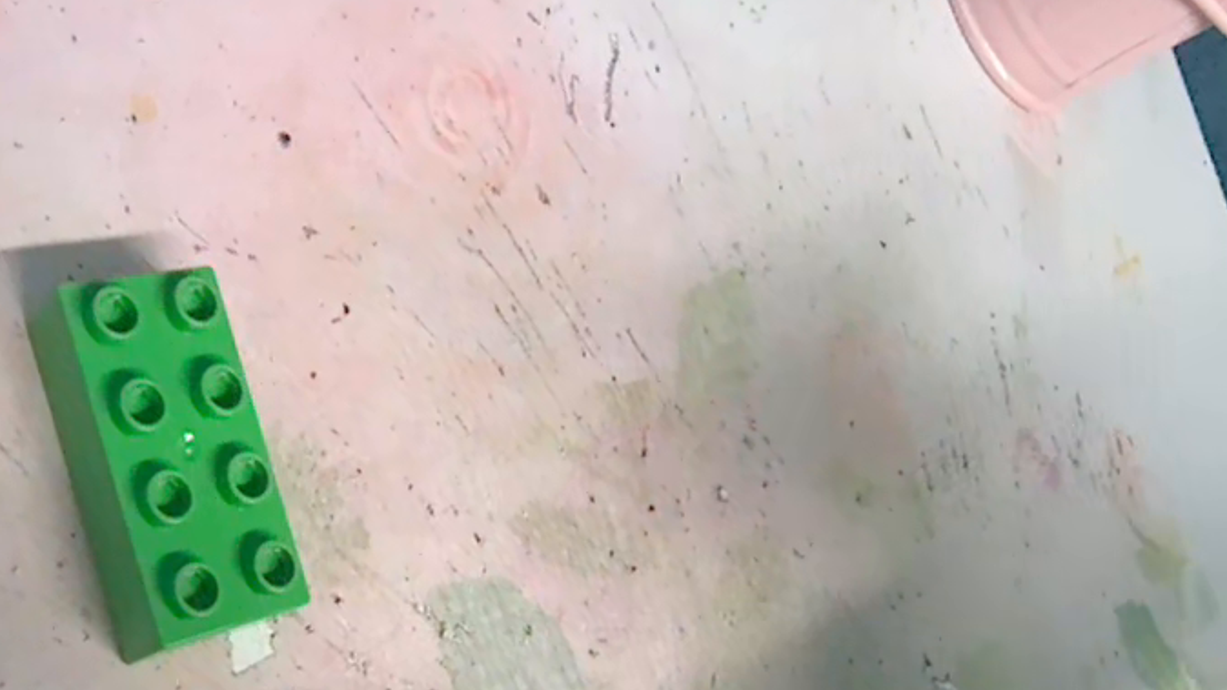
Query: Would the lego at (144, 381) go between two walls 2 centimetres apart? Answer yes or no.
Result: No
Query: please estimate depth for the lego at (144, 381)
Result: 21.7 centimetres
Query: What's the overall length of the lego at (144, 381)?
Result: 6.2 centimetres
